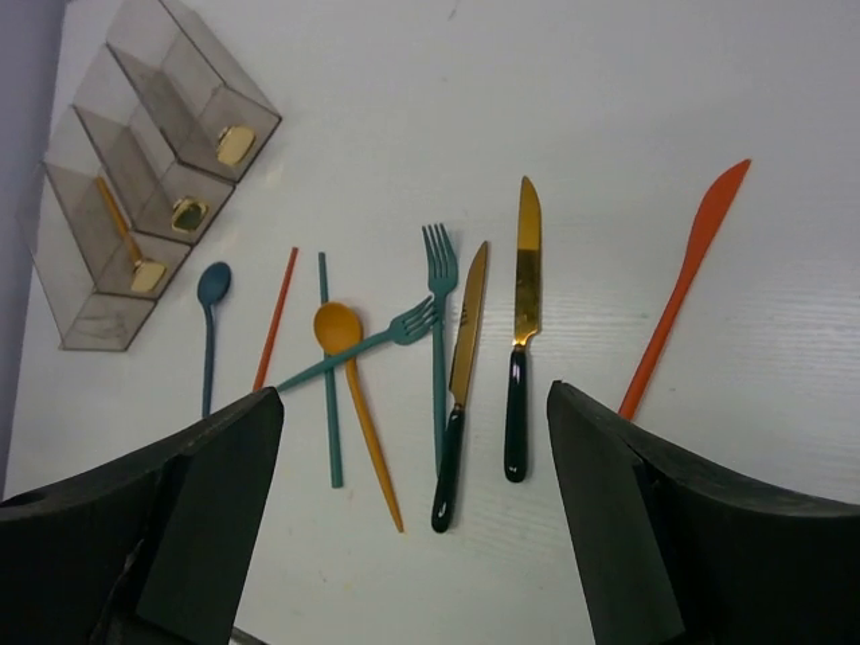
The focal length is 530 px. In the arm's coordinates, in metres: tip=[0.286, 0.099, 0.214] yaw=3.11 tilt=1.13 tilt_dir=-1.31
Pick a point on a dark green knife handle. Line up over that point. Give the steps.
Dark green knife handle: pixel (518, 383)
Spot straight below the gripper: (598, 405)
Error right in the image ~ -0.048 m
Error up in the image ~ 0.016 m
Image right, in the arm's axes = (cos(yaw), sin(yaw)) = (cos(3.11), sin(3.11)) = (-1.000, 0.032)
Image up, in the arm's axes = (-sin(yaw), cos(yaw)) = (-0.032, -1.000)
Move = error right * image right + error up * image up = -0.048 * (-1.000, 0.032) + 0.016 * (-0.032, -1.000) = (0.047, -0.018) m
Target = tip + move = (0.286, 0.099) + (0.047, -0.018) = (0.333, 0.081) m
Distance to move = sqrt(0.047**2 + (-0.018)**2) = 0.050 m
Lined up to begin with (within 0.02 m)? 0.050 >= 0.02, so no
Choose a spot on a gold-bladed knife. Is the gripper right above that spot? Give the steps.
Gold-bladed knife: pixel (473, 298)
Spot straight below the gripper: (598, 405)
Error right in the image ~ -0.077 m
Error up in the image ~ 0.074 m
Image right, in the arm's axes = (cos(yaw), sin(yaw)) = (cos(3.11), sin(3.11)) = (-1.000, 0.032)
Image up, in the arm's axes = (-sin(yaw), cos(yaw)) = (-0.032, -1.000)
Move = error right * image right + error up * image up = -0.077 * (-1.000, 0.032) + 0.074 * (-0.032, -1.000) = (0.075, -0.076) m
Target = tip + move = (0.286, 0.099) + (0.075, -0.076) = (0.361, 0.023) m
Distance to move = sqrt(0.075**2 + (-0.076)**2) = 0.107 m
Lined up (within 0.02 m)? 0.107 >= 0.02, so no
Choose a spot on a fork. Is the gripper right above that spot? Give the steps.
Fork: pixel (437, 242)
Spot straight below the gripper: (598, 405)
Error right in the image ~ -0.104 m
Error up in the image ~ 0.118 m
Image right, in the arm's axes = (cos(yaw), sin(yaw)) = (cos(3.11), sin(3.11)) = (-1.000, 0.032)
Image up, in the arm's axes = (-sin(yaw), cos(yaw)) = (-0.032, -1.000)
Move = error right * image right + error up * image up = -0.104 * (-1.000, 0.032) + 0.118 * (-0.032, -1.000) = (0.100, -0.121) m
Target = tip + move = (0.286, 0.099) + (0.100, -0.121) = (0.386, -0.022) m
Distance to move = sqrt(0.100**2 + (-0.121)**2) = 0.157 m
Lined up (within 0.02 m)? 0.157 >= 0.02, so no
